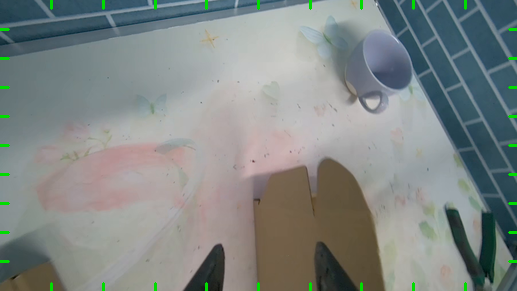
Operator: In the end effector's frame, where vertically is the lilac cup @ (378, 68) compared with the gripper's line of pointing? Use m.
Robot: up by 0.031
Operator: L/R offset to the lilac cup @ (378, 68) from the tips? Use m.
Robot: right by 0.240
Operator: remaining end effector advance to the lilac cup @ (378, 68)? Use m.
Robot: 0.363
